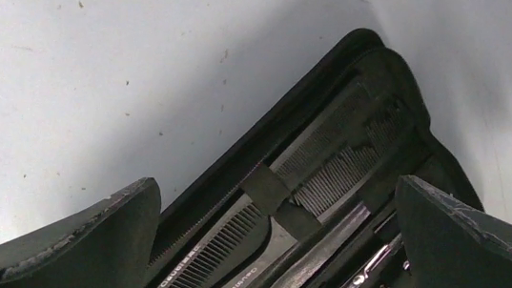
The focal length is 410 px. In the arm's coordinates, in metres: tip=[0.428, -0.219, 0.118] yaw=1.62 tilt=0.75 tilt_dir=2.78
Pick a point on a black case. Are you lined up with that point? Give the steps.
Black case: at (316, 164)
Where the gripper would land, going straight down: (217, 133)
Error right in the picture ~ 0.056 m
Error up in the picture ~ -0.020 m
Picture right, in the arm's axes = (cos(yaw), sin(yaw)) = (cos(1.62), sin(1.62)) = (-0.049, 0.999)
Picture up, in the arm's axes = (-sin(yaw), cos(yaw)) = (-0.999, -0.049)
Move = error right * picture right + error up * picture up = 0.056 * (-0.049, 0.999) + (-0.020) * (-0.999, -0.049) = (0.017, 0.057) m
Target = tip + move = (0.428, -0.219) + (0.017, 0.057) = (0.445, -0.162) m
Length of the move = sqrt(0.017**2 + 0.057**2) = 0.059 m
Lined up (within 0.02 m)? 0.059 >= 0.02, so no
